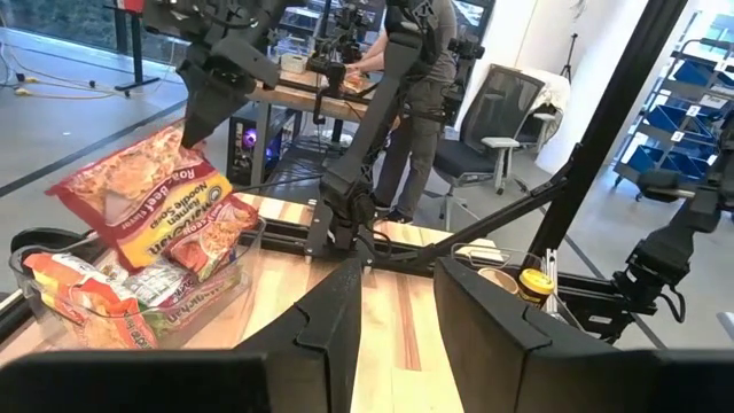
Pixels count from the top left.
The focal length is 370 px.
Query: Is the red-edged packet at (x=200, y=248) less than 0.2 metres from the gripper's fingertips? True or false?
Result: false
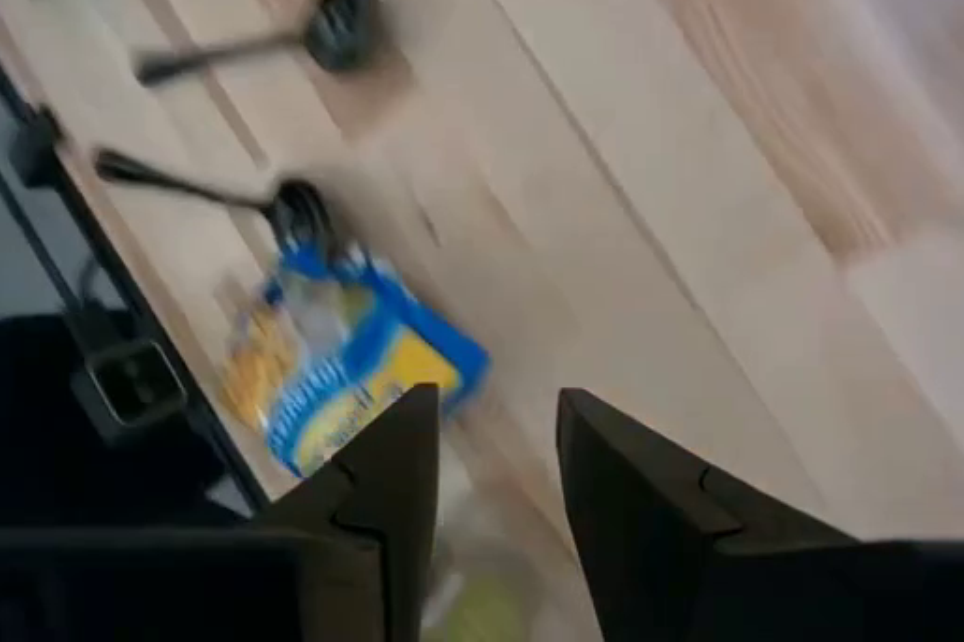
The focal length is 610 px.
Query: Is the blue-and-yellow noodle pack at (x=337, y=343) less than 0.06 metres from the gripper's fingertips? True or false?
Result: false
